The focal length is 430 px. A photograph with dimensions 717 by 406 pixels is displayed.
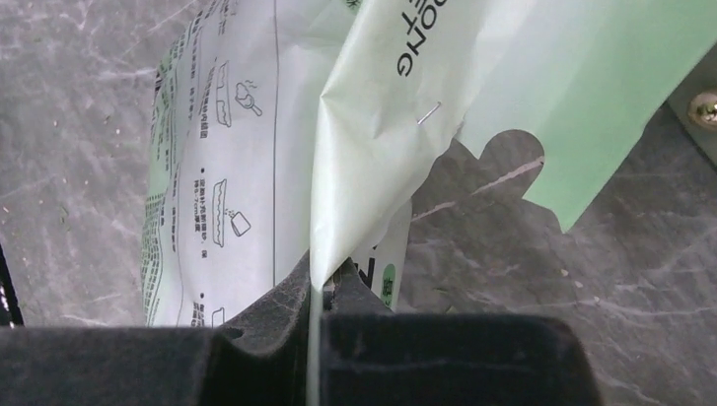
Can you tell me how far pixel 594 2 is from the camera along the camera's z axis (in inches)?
5.12

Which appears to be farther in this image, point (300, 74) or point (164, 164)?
point (164, 164)

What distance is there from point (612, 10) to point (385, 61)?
0.07 meters

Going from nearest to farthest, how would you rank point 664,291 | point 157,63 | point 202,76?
point 202,76 < point 664,291 < point 157,63

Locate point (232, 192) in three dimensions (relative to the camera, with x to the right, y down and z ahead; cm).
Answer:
(-4.5, -0.4, 15.1)

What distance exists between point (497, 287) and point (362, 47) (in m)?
0.20

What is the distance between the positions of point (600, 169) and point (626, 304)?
0.542ft

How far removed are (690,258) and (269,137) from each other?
267 millimetres

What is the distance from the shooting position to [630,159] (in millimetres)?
274

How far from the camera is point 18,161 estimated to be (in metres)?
0.32

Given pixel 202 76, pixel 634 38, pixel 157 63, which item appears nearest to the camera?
pixel 634 38

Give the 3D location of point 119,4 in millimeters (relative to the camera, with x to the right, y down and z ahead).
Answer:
(-186, -155, 324)

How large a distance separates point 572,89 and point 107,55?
12.91 inches

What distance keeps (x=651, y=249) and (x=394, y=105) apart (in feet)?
0.74

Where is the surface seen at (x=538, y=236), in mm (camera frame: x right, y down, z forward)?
(114, 22, 274)

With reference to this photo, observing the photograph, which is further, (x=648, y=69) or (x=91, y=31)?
(x=91, y=31)

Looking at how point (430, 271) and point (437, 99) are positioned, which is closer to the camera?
point (437, 99)

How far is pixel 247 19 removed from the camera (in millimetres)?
157

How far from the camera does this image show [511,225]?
0.28 m

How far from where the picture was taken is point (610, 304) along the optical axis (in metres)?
0.27

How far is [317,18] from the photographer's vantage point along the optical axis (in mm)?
152

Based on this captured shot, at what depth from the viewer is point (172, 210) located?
0.17 meters

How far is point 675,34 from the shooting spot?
5.14 inches
